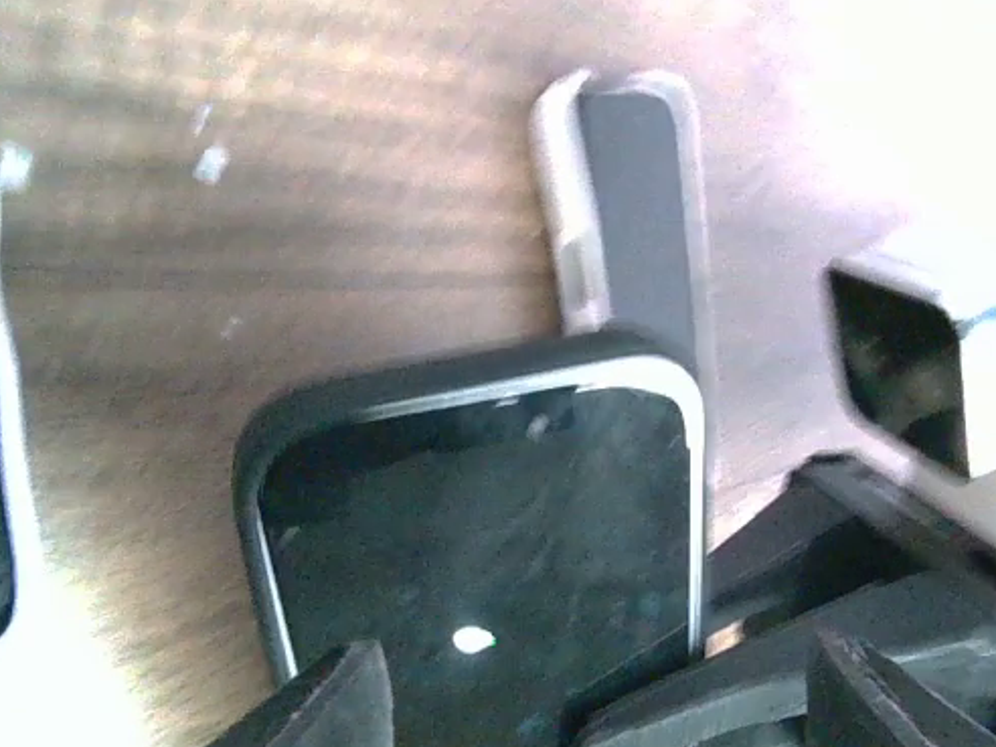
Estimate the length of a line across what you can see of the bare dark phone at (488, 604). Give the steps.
True size ≈ 7.6 cm
Edge pixels: (260, 604), (699, 604)
Apparent size = 699 - 260 = 439 px
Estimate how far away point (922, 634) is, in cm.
14.9
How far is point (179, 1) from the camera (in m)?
0.141
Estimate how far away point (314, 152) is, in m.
0.166
